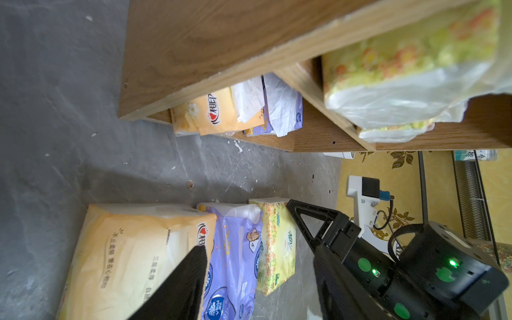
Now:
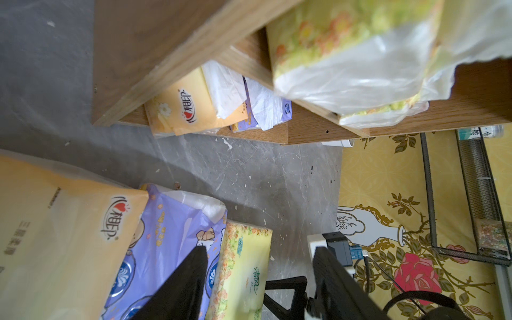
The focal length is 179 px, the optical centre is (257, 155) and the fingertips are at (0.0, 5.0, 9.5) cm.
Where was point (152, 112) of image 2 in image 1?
[178, 111]
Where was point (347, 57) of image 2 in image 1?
[407, 83]
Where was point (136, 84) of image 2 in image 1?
[189, 85]
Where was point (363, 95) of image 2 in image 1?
[394, 114]
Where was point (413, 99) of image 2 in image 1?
[431, 120]
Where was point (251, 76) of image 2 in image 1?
[298, 88]
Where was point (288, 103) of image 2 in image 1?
[300, 112]
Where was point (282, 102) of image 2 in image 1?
[296, 111]
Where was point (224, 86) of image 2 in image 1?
[247, 91]
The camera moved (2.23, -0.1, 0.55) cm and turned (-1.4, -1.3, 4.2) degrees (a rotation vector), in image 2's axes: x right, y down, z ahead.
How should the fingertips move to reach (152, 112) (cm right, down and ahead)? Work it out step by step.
In image 1: (178, 111)
Lens distortion: small
Corrected for the turn = (178, 111) rotated by (1.4, 1.3, -4.2) degrees = (179, 113)
Disparity in x = 179 - 152 = 27 px
Pixels from centre = 179 - 257 = -78 px
Depth = (focal length × move right - pixels from centre × move ahead) / disparity = (179 × 2.23 - (-78) × 0.55) / 27 = (399.17 - (-42.9)) / 27 = 442.07 / 27 = 16.4 cm
Right of the camera ≈ -9.6 cm
Down from the camera ≈ -3.7 cm
From the fingertips = (right, down, depth) - fingertips = (-9.6, -3.7, 16.4) - (0.0, 5.0, 9.5) = (-9.6, -8.7, 6.9) cm
If I closed now, would that point be between the fingertips? no
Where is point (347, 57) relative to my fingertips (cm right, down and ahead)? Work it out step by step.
In image 1: (407, 83)
Lens distortion: small
Corrected for the turn = (407, 83) rotated by (1.4, 1.3, -4.2) degrees = (410, 65)
Disparity in x = 410 - 347 = 63 px
Pixels from centre = 410 - 257 = 153 px
Depth = (focal length × move right - pixels from centre × move ahead) / disparity = (179 × 2.23 - 153 × 0.55) / 63 = (399.17 - 84.15) / 63 = 315.02 / 63 = 5.0 cm
Right of the camera = (x - centre x) × depth / focal length = (347 - 257) × 5.0 / 179 = 2.5 cm
Down from the camera = (y - centre y) × depth / focal length = (57 - 155) × 5.0 / 179 = -2.7 cm
From the fingertips = (right, down, depth) - fingertips = (2.5, -2.7, 5.0) - (0.0, 5.0, 9.5) = (2.5, -7.7, -4.5) cm
If I closed now, would that point be between the fingertips? no
